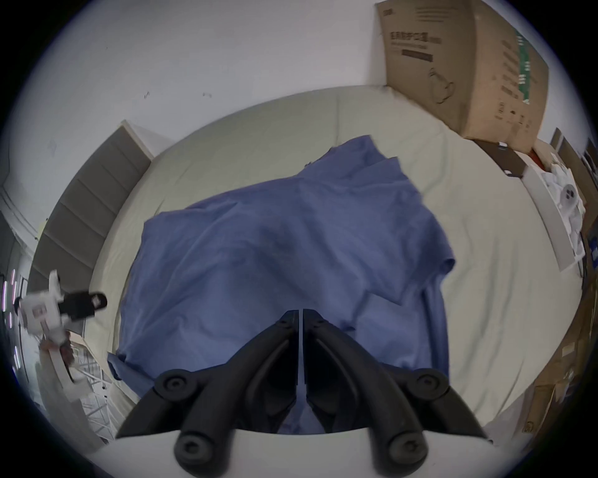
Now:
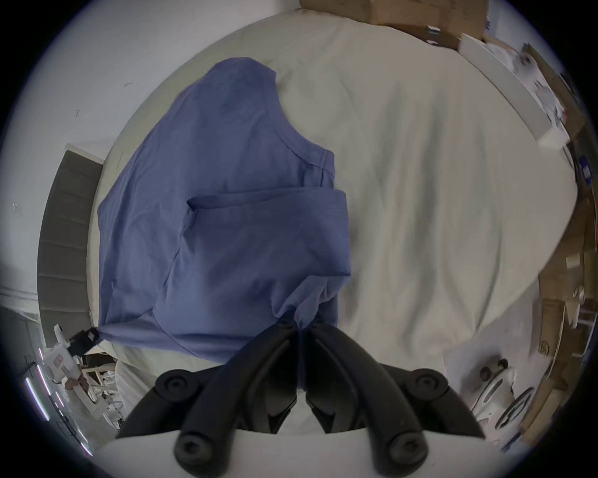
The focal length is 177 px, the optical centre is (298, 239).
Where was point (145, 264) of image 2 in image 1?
hidden
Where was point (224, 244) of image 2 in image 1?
hidden
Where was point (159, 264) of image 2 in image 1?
hidden
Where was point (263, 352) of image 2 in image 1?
on the gripper
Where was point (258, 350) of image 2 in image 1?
on the gripper
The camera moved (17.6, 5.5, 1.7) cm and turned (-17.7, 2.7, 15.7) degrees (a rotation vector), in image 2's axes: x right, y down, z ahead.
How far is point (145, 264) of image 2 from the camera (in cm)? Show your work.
In image 1: hidden, so can't triangulate
Depth: about 19.0 cm
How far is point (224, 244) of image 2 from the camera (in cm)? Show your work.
In image 1: hidden, so can't triangulate
Depth: about 16.6 cm
